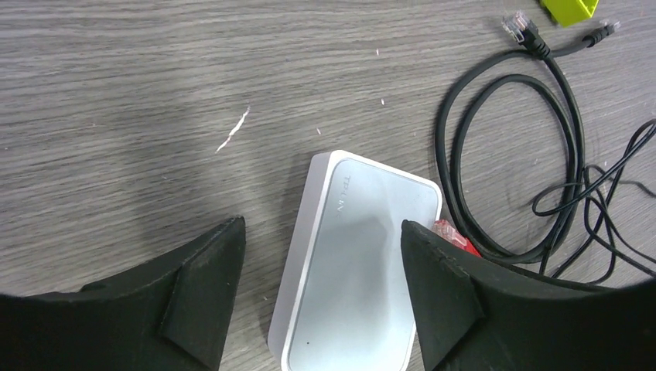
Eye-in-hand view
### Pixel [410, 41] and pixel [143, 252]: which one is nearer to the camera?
pixel [143, 252]

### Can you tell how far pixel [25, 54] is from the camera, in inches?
4.7

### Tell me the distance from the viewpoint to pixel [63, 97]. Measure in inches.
4.9

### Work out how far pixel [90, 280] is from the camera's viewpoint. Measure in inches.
5.1

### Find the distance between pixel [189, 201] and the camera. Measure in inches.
5.7

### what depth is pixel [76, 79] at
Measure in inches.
5.0

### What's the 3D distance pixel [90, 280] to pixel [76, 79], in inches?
3.0

